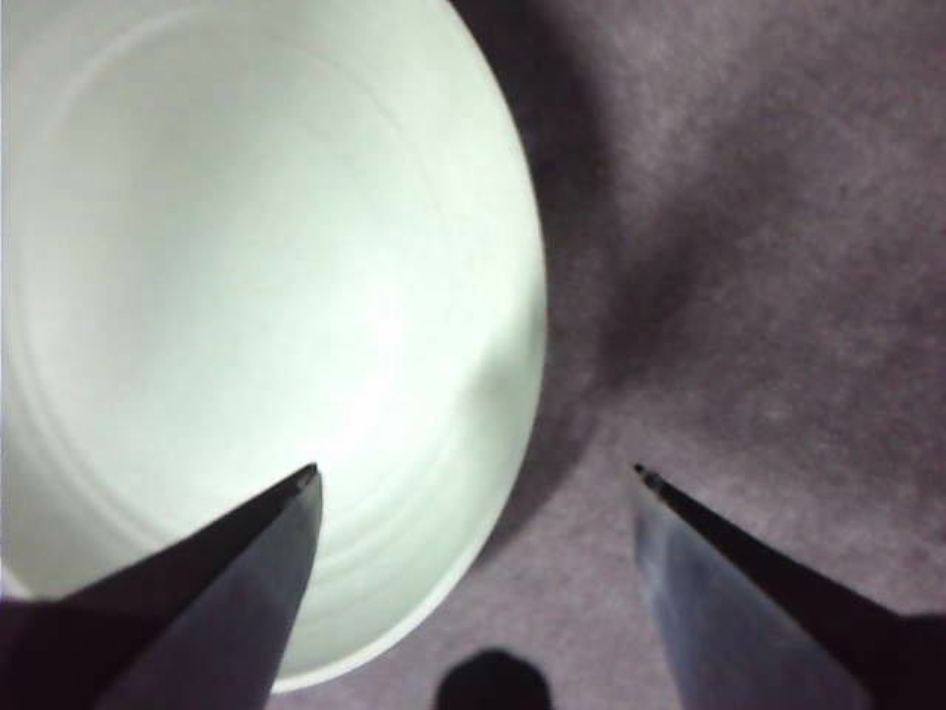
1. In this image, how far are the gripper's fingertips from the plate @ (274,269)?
85 mm
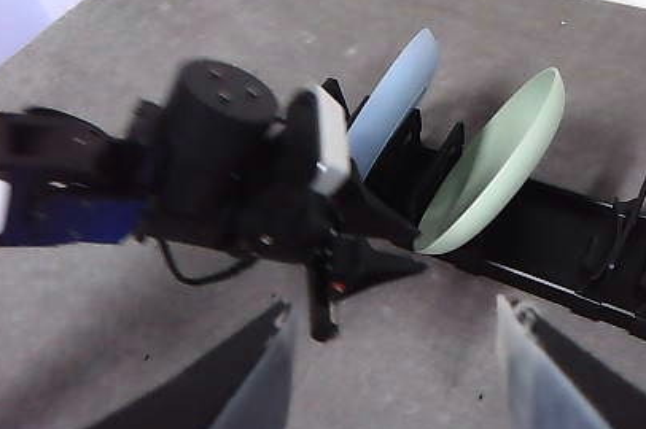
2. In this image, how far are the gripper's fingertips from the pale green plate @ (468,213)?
408 mm
